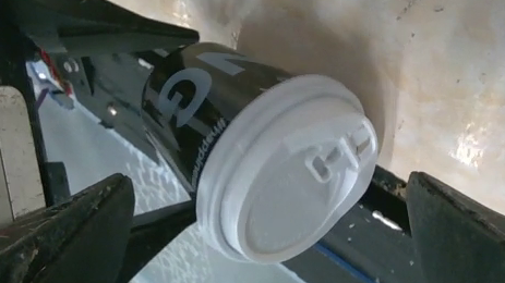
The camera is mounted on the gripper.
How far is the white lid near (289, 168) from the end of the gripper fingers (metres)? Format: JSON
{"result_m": 0.033}

